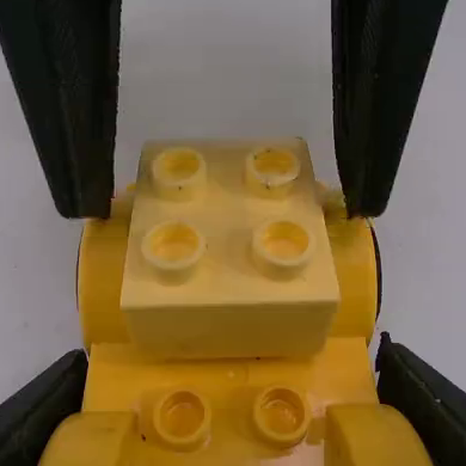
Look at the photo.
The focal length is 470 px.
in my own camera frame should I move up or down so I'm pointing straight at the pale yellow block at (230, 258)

up

